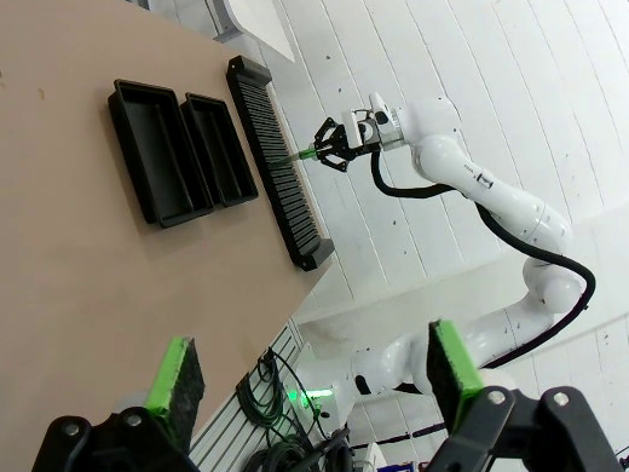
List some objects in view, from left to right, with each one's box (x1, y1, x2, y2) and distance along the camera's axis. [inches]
- black plastic tray: [109, 80, 213, 228], 22.3 in
- black plastic tray: [181, 93, 259, 206], 29.2 in
- black slotted rack: [226, 56, 334, 271], 36.8 in

